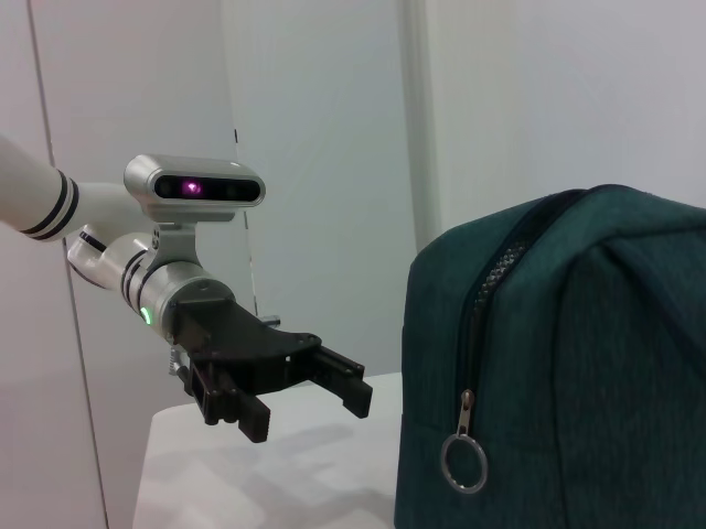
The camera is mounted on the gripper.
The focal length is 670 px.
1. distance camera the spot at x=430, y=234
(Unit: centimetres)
125.8cm
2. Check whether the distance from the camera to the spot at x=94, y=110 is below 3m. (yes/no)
Yes
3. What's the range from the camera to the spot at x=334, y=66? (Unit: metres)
1.224m
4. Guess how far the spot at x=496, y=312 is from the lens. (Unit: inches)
11.8in
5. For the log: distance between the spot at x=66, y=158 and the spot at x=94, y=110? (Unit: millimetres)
105mm
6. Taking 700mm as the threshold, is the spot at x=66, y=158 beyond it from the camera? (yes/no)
Yes
